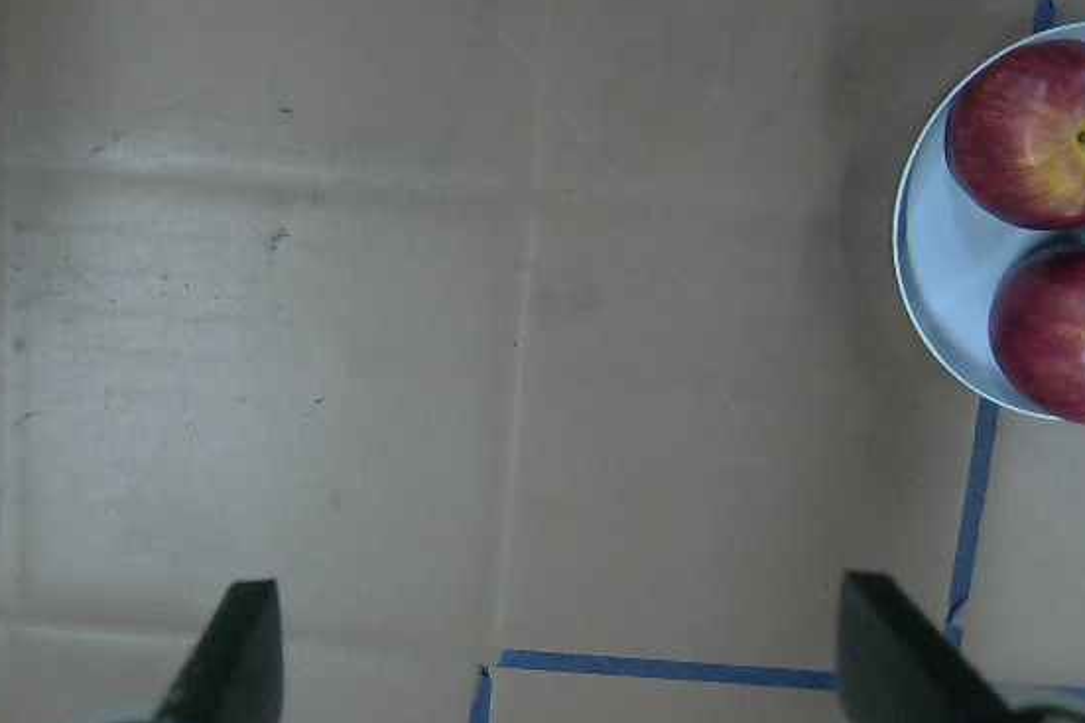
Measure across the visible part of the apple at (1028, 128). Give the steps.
Physical size: about 7.5 cm
Edge pixels: (1028, 44), (1028, 227)
Size in pixels = 227 - 44 = 183 px
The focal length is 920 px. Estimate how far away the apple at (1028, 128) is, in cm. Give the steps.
Distance from the camera = focal length * physical size / size in pixels = 920 * 7.5 / 183 = 37.7 cm
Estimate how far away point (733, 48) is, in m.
0.424
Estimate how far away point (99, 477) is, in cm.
45.5
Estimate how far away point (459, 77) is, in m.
0.427
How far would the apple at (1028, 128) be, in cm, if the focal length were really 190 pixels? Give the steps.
Distance from the camera = focal length * physical size / size in pixels = 190 * 7.5 / 183 = 7.8 cm
